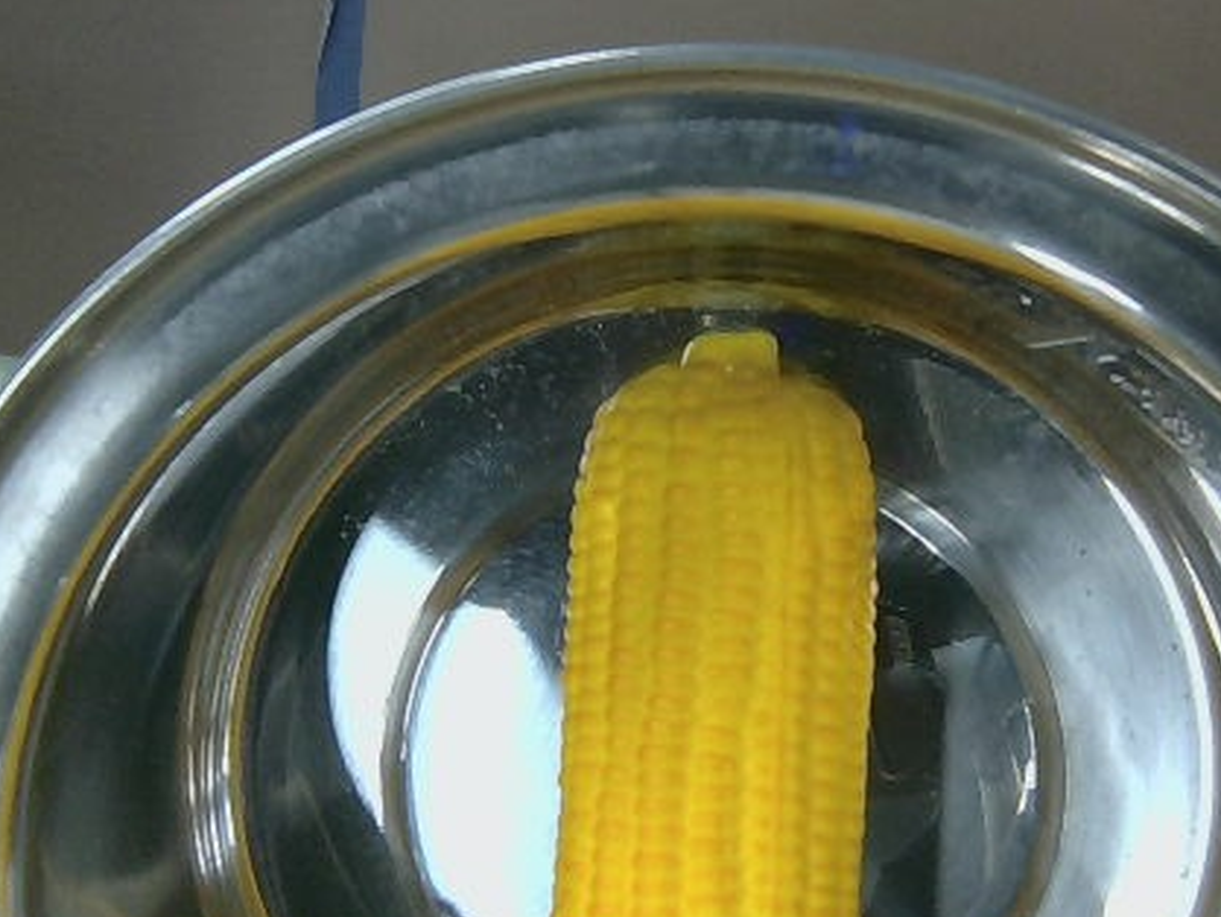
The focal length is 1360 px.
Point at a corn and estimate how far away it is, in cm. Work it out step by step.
Pixel: (722, 518)
Edge pixels: (566, 756), (864, 770)
Apparent size = √((864 − 566)² + (770 − 756)²) = 298 px
Physical size ≈ 4.7 cm
Distance = focal length × physical size / apparent size = 1360 × 4.7 / 298 = 21.4 cm
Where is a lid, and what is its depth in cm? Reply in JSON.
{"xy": [205, 708], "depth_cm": 24.0}
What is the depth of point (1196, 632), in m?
0.236
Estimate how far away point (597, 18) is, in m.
0.291
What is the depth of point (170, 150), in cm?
30.0
